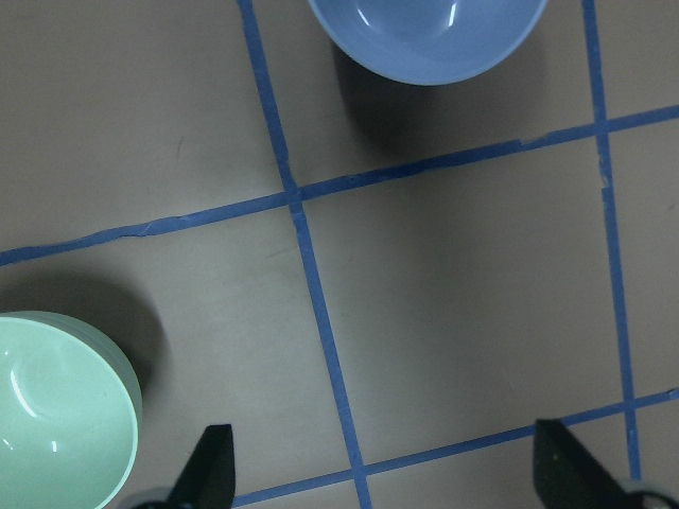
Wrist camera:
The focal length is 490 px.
Along the approach direction, how far must the gripper still advance to reach the green bowl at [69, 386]?
About 197 mm along the axis.

In the left-right direction, how far is the green bowl from the fingers?
Roughly 217 mm to the left.

